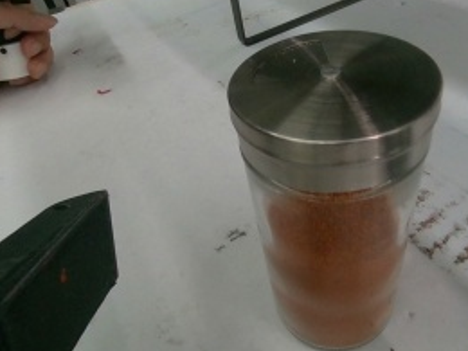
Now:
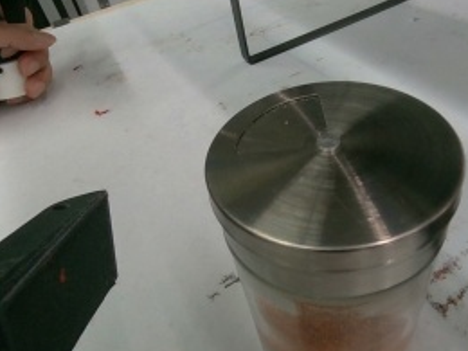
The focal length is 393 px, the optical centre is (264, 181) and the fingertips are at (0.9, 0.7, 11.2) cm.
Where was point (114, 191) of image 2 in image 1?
[120, 163]
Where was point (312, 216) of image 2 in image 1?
[318, 121]
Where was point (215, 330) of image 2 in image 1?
[223, 276]
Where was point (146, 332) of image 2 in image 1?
[159, 280]
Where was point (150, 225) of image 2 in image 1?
[157, 190]
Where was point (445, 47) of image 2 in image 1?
[430, 28]
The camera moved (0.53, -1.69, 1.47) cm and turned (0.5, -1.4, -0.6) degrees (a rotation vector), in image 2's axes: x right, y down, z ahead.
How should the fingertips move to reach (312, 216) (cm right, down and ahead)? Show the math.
Match in image 1: (318, 121)
Lens distortion: small
Corrected for the turn = (318, 121) rotated by (-0.5, 1.4, 0.6) degrees = (328, 125)
Shift in y = 125 - 216 = -91 px
Pixels from centre = 125 - 181 = -56 px
Depth = (focal length * move down - pixels from centre * move ahead) / shift = (393 * (-1.69) - (-56) * 1.47) / (-91) = (-664.17 - (-82.32)) / (-91) = -581.85 / (-91) = 6.4 cm
Right of the camera = (x - centre x) * depth / focal length = (312 - 264) * 6.4 / 393 = 0.8 cm
Down from the camera = (y - centre y) * depth / focal length = (216 - 181) * 6.4 / 393 = 0.6 cm
Offset = (right, down, depth) - fingertips = (0.8, 0.6, 6.4) - (0.9, 0.7, 11.2) = (-0.1, -0.1, -4.8) cm
Would the fingertips close on that exact spot? maybe
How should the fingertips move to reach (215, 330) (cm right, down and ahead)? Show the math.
Match in image 1: (223, 276)
Lens distortion: small
Corrected for the turn = (223, 276) rotated by (-0.5, 1.4, 0.6) degrees = (232, 279)
Shift in y = 279 - 330 = -51 px
Pixels from centre = 279 - 181 = 98 px
Depth = (focal length * move down - pixels from centre * move ahead) / shift = (393 * (-1.69) - 98 * 1.47) / (-51) = (-664.17 - 144.06) / (-51) = -808.23 / (-51) = 15.8 cm
Right of the camera = (x - centre x) * depth / focal length = (215 - 264) * 15.8 / 393 = -2.0 cm
Down from the camera = (y - centre y) * depth / focal length = (330 - 181) * 15.8 / 393 = 6.0 cm
Offset = (right, down, depth) - fingertips = (-2.0, 6.0, 15.8) - (0.9, 0.7, 11.2) = (-2.9, 5.3, 4.6) cm
Would the fingertips close on that exact spot? no
